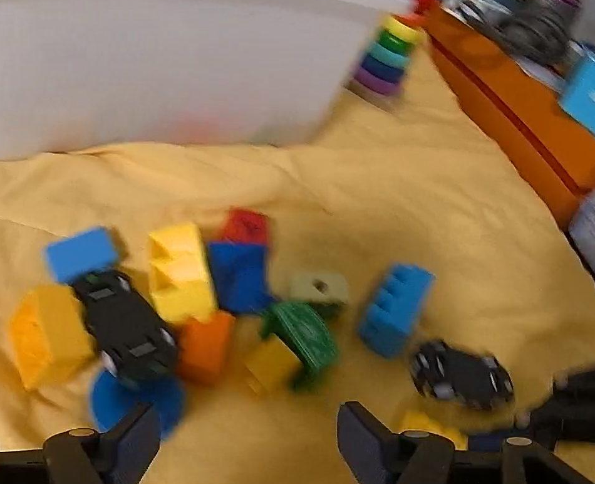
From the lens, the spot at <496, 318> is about 0.27 m away.
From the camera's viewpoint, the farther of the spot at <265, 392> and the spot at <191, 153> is the spot at <191, 153>.
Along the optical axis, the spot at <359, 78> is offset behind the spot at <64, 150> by 0.16 m.
